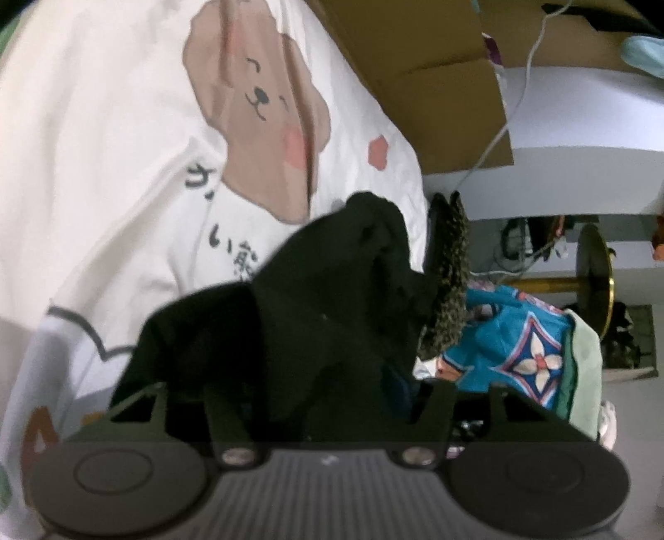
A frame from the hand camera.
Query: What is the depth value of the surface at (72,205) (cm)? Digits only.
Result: 8.8
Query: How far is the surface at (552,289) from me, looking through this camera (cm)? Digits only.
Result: 116.5
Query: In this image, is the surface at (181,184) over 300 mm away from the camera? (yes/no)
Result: No.
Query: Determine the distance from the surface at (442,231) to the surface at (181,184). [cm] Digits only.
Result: 51.6
